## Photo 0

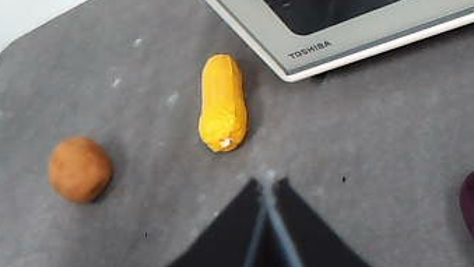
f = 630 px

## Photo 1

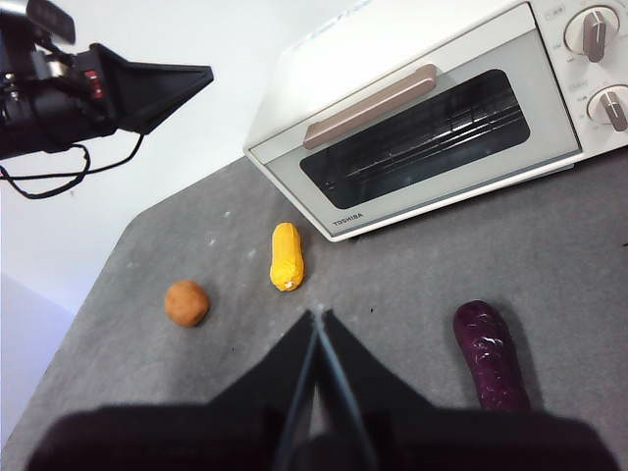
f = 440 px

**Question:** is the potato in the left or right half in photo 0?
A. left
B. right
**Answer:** A

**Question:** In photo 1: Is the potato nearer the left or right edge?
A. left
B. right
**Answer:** A

